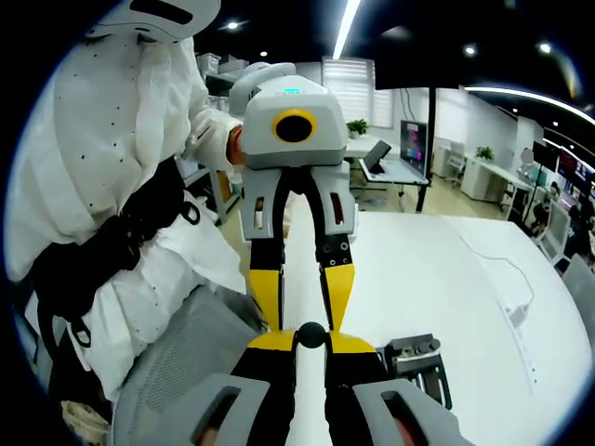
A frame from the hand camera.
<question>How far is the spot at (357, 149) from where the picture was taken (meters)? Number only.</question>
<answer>1.900</answer>
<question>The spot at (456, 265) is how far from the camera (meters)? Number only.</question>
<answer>0.440</answer>
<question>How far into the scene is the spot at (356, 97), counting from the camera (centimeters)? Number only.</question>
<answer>332.7</answer>
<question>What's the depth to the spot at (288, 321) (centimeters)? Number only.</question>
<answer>34.6</answer>
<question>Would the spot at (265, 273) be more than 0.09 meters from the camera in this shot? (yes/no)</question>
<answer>yes</answer>
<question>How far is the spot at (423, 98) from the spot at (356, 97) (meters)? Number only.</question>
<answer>1.536</answer>
